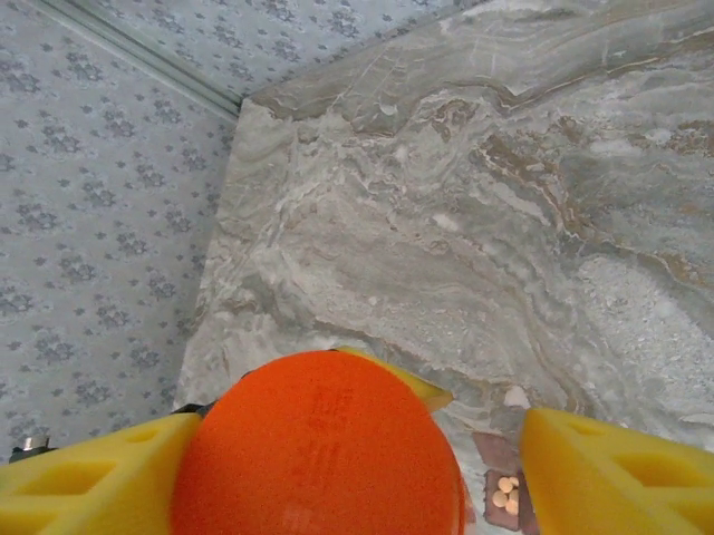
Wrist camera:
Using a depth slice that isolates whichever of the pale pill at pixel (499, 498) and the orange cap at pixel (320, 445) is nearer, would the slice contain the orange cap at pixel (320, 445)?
yes
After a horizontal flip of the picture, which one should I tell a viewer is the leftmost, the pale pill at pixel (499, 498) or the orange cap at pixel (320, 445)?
the pale pill
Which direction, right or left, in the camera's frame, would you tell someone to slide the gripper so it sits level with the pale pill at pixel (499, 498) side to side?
right
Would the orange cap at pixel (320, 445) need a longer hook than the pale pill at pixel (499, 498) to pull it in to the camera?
no
